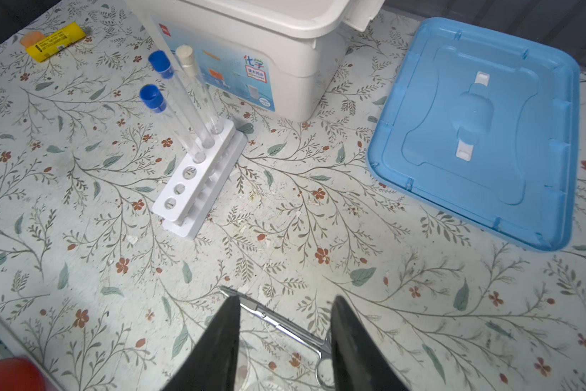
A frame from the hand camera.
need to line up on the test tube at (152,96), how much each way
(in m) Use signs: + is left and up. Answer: 0.105, 0.051
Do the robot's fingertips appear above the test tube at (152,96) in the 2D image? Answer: no
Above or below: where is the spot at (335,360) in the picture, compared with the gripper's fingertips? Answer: below
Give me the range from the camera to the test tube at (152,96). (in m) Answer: 0.194
